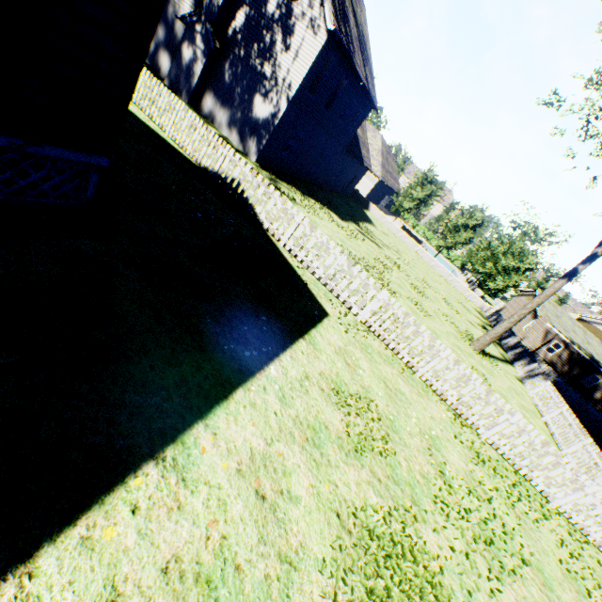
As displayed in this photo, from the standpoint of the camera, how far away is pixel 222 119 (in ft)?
55.8

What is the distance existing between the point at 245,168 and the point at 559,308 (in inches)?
1871

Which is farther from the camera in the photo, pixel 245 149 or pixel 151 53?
pixel 151 53

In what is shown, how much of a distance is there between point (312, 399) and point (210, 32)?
62.7 ft

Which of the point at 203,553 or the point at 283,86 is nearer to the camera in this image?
the point at 203,553

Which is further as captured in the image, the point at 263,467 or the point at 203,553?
the point at 263,467

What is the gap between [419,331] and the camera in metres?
8.90

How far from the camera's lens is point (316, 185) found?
24906mm

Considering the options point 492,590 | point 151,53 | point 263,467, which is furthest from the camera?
point 151,53

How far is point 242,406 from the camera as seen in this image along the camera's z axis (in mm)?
4465

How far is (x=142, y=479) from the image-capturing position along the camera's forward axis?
9.98ft

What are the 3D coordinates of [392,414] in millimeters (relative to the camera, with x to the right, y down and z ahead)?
(2089, 2582, 6855)

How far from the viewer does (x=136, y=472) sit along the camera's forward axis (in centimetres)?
308

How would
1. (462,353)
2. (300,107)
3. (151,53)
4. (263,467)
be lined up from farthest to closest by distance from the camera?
(151,53)
(300,107)
(462,353)
(263,467)

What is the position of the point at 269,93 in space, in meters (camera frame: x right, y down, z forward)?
(-1.63, -10.76, 15.61)

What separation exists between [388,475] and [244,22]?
20471 mm

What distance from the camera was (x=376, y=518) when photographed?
4500 mm

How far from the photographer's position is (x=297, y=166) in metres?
20.8

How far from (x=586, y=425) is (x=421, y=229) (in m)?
48.0

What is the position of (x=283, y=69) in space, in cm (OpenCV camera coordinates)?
(-87, -1160, 1505)

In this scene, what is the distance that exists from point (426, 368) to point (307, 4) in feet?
55.6

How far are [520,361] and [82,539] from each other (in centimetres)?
2448

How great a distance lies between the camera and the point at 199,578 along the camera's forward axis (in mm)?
2793
